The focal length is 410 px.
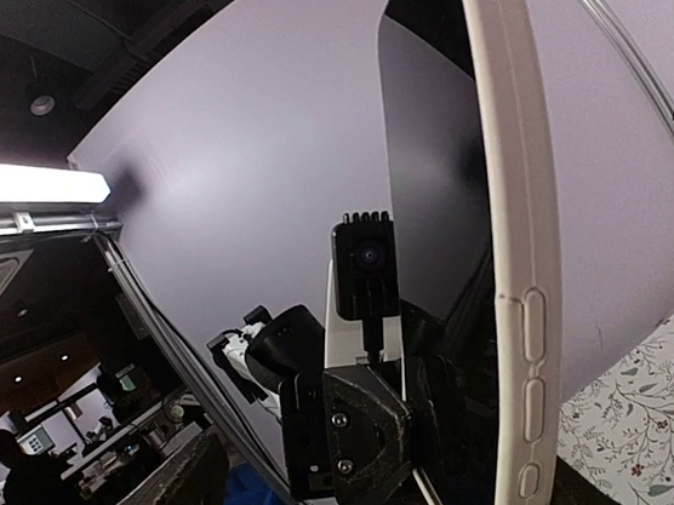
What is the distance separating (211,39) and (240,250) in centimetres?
39.7

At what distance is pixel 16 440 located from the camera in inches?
88.87

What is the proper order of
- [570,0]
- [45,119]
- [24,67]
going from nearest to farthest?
[570,0], [24,67], [45,119]

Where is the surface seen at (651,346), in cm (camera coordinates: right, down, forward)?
(51.9, 16.1, 53.5)

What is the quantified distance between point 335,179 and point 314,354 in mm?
444

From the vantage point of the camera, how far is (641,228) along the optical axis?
0.614 meters

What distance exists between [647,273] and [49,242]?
1.045 meters

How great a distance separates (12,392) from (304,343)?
5175 mm

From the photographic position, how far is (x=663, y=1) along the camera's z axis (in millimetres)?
424

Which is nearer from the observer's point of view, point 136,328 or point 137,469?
point 136,328

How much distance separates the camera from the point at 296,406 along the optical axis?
0.193 meters

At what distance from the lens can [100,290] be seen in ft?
2.696

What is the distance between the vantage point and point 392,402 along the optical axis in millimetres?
146

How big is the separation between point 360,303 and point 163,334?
633mm

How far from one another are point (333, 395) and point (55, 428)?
381.4 cm

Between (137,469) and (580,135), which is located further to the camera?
(137,469)

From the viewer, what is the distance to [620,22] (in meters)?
0.552

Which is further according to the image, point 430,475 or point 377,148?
point 377,148

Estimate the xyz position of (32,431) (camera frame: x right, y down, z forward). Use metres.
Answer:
(-2.409, 1.413, 2.436)

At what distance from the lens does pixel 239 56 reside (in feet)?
2.204

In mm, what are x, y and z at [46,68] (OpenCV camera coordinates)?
(-1704, -1055, 1833)

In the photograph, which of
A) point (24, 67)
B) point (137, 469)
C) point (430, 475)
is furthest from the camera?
point (137, 469)

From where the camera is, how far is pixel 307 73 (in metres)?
0.661
